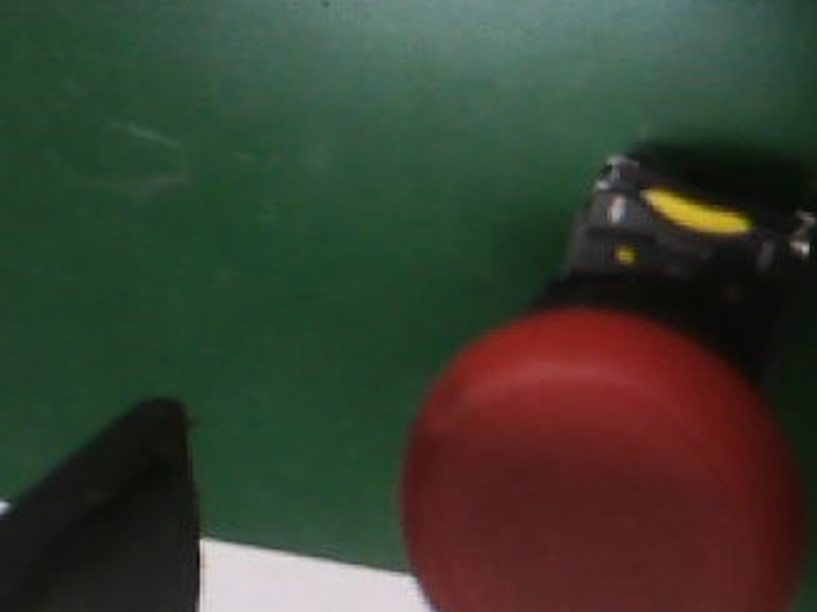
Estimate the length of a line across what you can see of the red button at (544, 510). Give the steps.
True size ≈ 4.3 cm
Edges: (403, 510), (803, 510)
Size in the image = 803 − 403 = 400 px
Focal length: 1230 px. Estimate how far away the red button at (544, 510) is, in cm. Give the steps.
Distance = focal length × true size / size in the image = 1230 × 4.3 / 400 = 13.2 cm
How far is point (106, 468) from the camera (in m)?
0.098
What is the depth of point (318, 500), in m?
0.206
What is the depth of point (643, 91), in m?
0.181
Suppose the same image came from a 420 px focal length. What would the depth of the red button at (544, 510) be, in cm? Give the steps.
Distance = focal length × true size / size in the image = 420 × 4.3 / 400 = 4.5 cm
